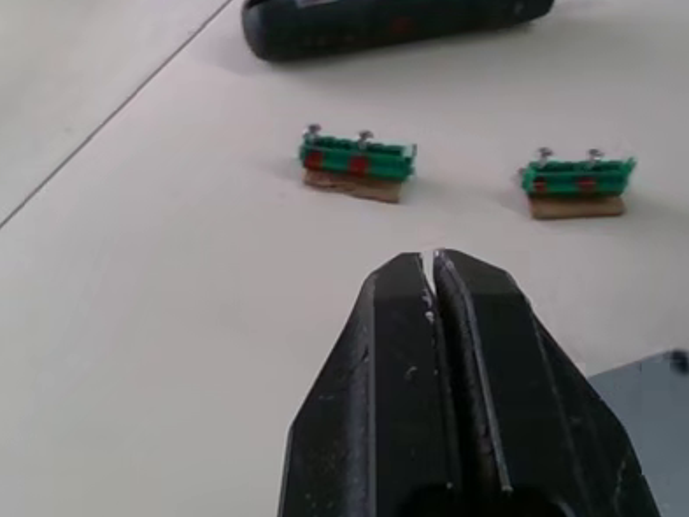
[INFO] the point at column 172, row 160 camera depth: 30.0 cm.
[INFO] distance between the point at column 633, row 402 and the point at column 419, row 190: 14.5 cm.
[INFO] the point at column 419, row 190 or the point at column 439, row 395 in front: The point at column 439, row 395.
[INFO] direct distance the point at column 172, row 160–the point at column 439, row 395: 25.5 cm.
